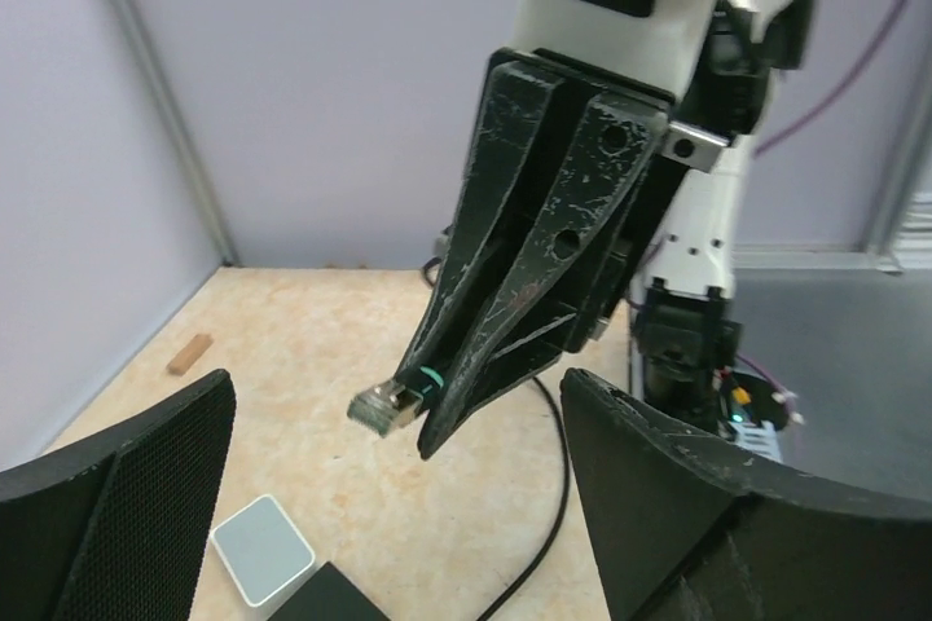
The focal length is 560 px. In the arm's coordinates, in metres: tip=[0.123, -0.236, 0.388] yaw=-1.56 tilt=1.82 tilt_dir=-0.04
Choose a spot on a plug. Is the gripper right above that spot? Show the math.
Plug: pixel (386, 408)
Going straight down, the gripper lands at: (403, 399)
Error right in the image ≈ -0.004 m
Error up in the image ≈ -0.007 m
Image right, in the arm's axes = (cos(yaw), sin(yaw)) = (cos(-1.56), sin(-1.56)) = (0.011, -1.000)
Image up, in the arm's axes = (-sin(yaw), cos(yaw)) = (1.000, 0.011)
Move = error right × image right + error up × image up = -0.004 × (0.011, -1.000) + (-0.007) × (1.000, 0.011) = (-0.007, 0.004) m
Target = tip + move = (0.123, -0.236) + (-0.007, 0.004) = (0.116, -0.232) m
Distance to move = √((-0.007)² + 0.004²) = 0.008 m
Lined up (within 0.02 m)? 0.008 < 0.02, so yes
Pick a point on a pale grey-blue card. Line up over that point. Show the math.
Pale grey-blue card: pixel (262, 550)
Going straight down, the gripper lands at: (403, 399)
Error right in the image ≈ -0.206 m
Error up in the image ≈ 0.188 m, after correcting for the viewing angle (in raw pixels, the point is below the landing spot)
Image right, in the arm's axes = (cos(yaw), sin(yaw)) = (cos(-1.56), sin(-1.56)) = (0.011, -1.000)
Image up, in the arm's axes = (-sin(yaw), cos(yaw)) = (1.000, 0.011)
Move = error right × image right + error up × image up = -0.206 × (0.011, -1.000) + 0.188 × (1.000, 0.011) = (0.186, 0.208) m
Target = tip + move = (0.123, -0.236) + (0.186, 0.208) = (0.309, -0.028) m
Distance to move = √(0.186² + 0.208²) = 0.279 m
Already lined up (within 0.02 m)? 0.279 ≥ 0.02, so no
